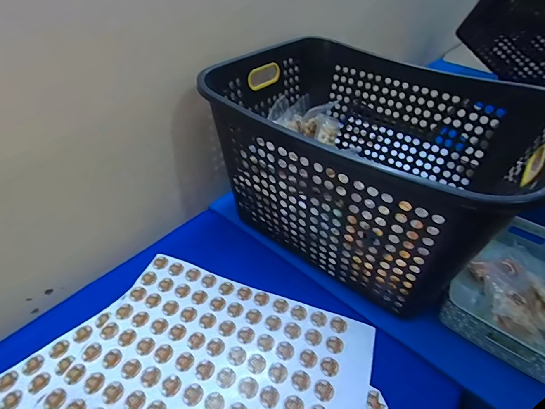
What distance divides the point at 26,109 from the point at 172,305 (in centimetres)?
45.7

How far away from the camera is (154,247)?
32.94 inches

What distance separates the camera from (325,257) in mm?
615

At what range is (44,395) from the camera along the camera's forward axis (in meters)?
0.524

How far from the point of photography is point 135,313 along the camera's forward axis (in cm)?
62.4

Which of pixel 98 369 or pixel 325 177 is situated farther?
pixel 98 369

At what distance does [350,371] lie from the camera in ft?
1.803

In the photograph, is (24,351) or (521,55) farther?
(521,55)

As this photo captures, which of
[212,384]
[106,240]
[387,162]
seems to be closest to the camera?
[212,384]

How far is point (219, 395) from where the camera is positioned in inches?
20.56

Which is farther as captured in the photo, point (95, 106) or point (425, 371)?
point (95, 106)

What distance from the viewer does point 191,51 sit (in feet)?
1.963

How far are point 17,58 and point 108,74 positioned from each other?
0.468ft

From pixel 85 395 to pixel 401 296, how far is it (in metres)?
0.534

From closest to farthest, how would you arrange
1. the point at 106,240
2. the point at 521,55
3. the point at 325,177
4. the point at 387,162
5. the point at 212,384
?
the point at 325,177 < the point at 212,384 < the point at 106,240 < the point at 387,162 < the point at 521,55

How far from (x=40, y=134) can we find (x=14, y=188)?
111 mm

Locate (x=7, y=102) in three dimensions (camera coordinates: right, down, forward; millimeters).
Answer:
(-478, -185, 590)

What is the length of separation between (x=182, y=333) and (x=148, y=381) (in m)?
0.089

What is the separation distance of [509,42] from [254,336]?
174.9 cm

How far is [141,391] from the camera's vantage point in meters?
0.527

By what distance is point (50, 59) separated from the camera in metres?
0.588

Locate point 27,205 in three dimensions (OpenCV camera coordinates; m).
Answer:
(-0.472, 0.001, 0.636)

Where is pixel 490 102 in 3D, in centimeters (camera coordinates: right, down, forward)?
(45.9, -21.5, 65.5)
